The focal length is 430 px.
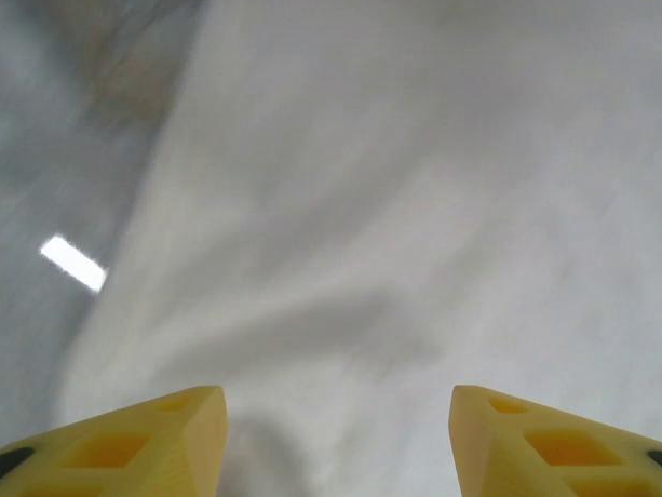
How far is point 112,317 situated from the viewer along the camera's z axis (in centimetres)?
13.7

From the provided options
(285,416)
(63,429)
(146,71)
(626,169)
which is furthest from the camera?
(285,416)

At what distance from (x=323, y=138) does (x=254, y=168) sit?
0.022 m

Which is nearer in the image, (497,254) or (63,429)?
(63,429)

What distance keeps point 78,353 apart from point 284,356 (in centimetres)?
6.9

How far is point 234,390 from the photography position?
6.08 inches

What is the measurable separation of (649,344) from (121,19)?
0.714 feet

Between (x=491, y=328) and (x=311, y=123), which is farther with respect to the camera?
(x=491, y=328)

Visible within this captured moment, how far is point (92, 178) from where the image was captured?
0.120 metres

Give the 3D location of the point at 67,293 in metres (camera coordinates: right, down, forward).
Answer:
(-0.083, 0.014, 0.132)

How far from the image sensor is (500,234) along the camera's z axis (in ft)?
0.470

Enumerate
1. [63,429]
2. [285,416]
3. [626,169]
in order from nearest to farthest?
[63,429]
[626,169]
[285,416]

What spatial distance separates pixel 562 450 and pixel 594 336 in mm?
116

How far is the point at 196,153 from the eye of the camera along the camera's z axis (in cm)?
12.1

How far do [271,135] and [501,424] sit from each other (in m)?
0.092

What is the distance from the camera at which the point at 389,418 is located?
0.169m

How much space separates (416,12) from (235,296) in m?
0.100

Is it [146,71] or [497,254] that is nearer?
[146,71]

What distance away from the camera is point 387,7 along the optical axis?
4.43 inches

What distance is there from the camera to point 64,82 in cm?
11.0

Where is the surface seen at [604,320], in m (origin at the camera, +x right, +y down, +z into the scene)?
(0.107, 0.028, 0.164)

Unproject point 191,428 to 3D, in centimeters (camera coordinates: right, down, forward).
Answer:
(-2.4, 3.2, 7.4)

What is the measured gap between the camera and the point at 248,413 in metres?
0.159
